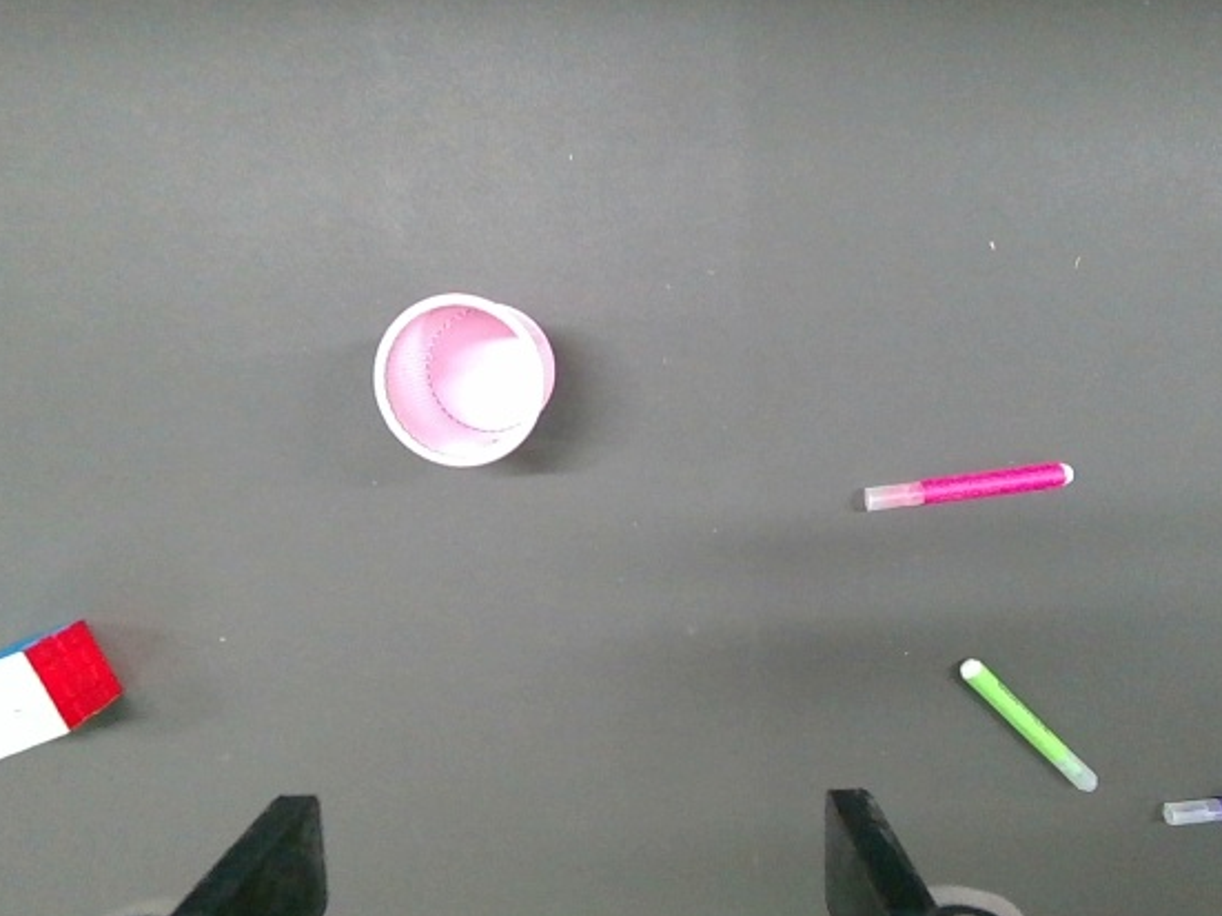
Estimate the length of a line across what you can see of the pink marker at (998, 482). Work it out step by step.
True span ≈ 13.6 cm
Opposite edges: (863, 501), (1072, 472)
Apparent span = √((1072 − 863)² + (501 − 472)²) = 211 px
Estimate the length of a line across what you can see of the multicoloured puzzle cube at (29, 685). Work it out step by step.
True span ≈ 6.3 cm
Opposite edges: (8, 647), (57, 734)
Apparent span = √((57 − 8)² + (734 − 647)²) = 100 px
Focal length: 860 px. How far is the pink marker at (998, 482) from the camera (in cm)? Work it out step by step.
Distance = focal length × true span ÷ apparent span = 860 × 13.6 ÷ 211 = 55.4 cm
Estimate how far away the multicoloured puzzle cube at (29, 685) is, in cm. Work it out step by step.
Distance = focal length × true span ÷ apparent span = 860 × 6.3 ÷ 100 = 54.2 cm
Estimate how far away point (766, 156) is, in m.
0.515
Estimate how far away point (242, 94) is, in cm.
51.0
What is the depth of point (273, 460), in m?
0.564
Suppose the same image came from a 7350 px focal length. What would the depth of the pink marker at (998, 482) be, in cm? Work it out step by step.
Distance = focal length × true span ÷ apparent span = 7350 × 13.6 ÷ 211 = 473.7 cm
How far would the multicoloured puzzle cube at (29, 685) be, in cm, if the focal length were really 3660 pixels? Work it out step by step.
Distance = focal length × true span ÷ apparent span = 3660 × 6.3 ÷ 100 = 230.6 cm
